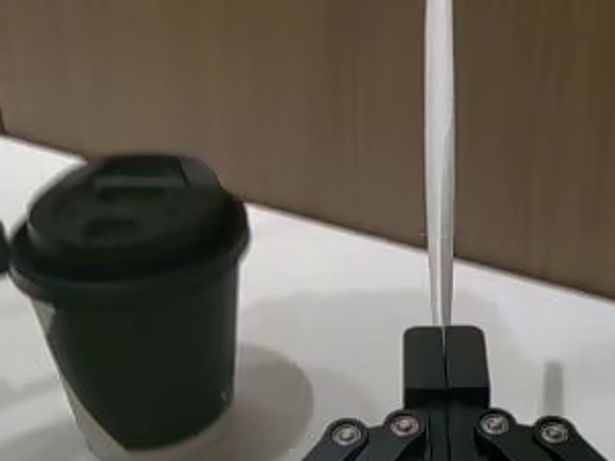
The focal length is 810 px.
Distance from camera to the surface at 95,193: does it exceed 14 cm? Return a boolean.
true
